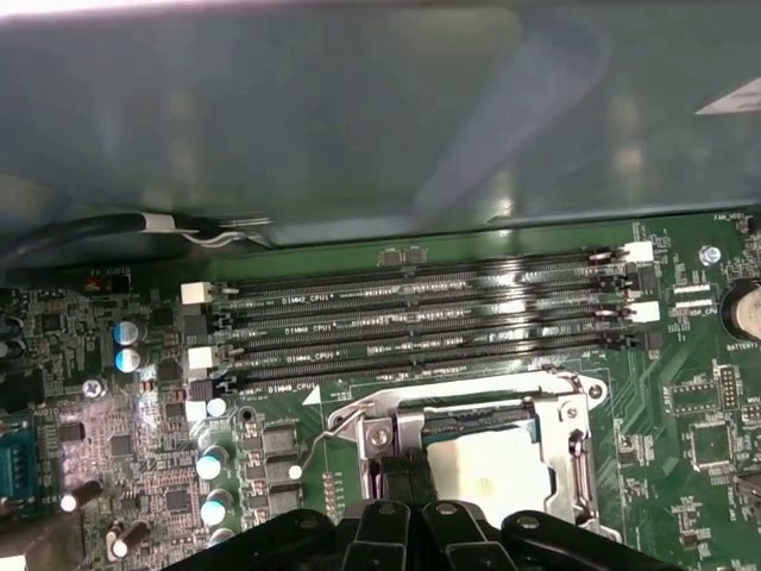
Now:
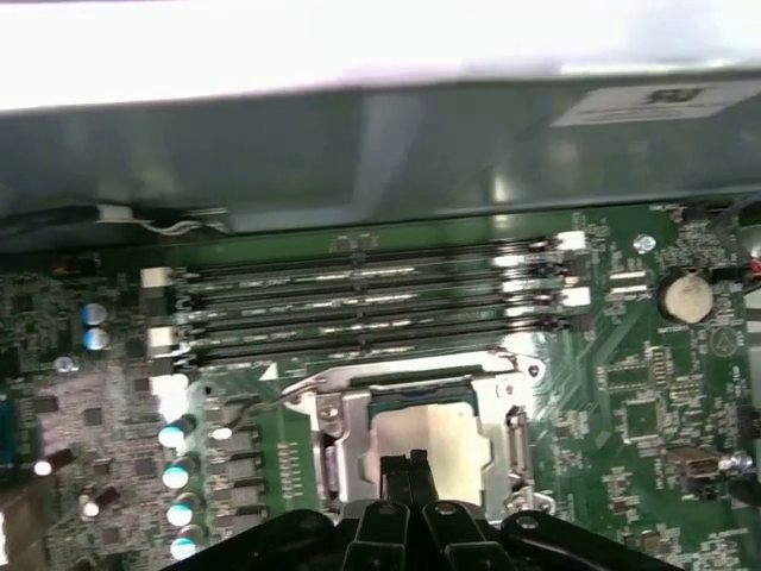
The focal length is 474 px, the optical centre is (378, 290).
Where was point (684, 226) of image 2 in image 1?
[751, 236]
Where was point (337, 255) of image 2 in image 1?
[385, 268]
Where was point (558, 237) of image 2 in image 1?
[623, 248]
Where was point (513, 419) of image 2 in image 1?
[576, 445]
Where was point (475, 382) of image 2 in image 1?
[536, 405]
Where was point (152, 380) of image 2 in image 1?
[187, 404]
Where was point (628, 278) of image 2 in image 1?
[692, 292]
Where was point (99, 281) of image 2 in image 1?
[130, 298]
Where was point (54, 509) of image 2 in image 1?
[78, 548]
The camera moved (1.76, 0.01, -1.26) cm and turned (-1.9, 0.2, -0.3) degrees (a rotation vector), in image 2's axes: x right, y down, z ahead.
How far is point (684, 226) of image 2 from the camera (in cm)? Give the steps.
In image 1: (751, 236)
Lens distortion: small
With the camera's turn undone = (751, 236) rotated by (1.9, -0.2, 0.3) degrees = (750, 222)
Parallax in x = 750 - 684 = 66 px
Pixels from centre = 750 - 378 = 372 px
Depth = (focal length · move right - pixels from centre · move ahead) / parallax = (474 · 1.76 - 372 · (-1.26)) / 66 = (834.24 - (-468.72)) / 66 = 1302.96 / 66 = 19.7 cm
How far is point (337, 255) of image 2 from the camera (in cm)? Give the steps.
In image 1: (385, 268)
Lens distortion: small
With the camera's turn undone = (385, 268) rotated by (1.9, -0.2, 0.3) degrees = (384, 252)
Parallax in x = 384 - 337 = 47 px
Pixels from centre = 384 - 378 = 6 px
Depth = (focal length · move right - pixels from centre · move ahead) / parallax = (474 · 1.76 - 6 · (-1.26)) / 47 = (834.24 - (-7.56)) / 47 = 841.8 / 47 = 17.9 cm
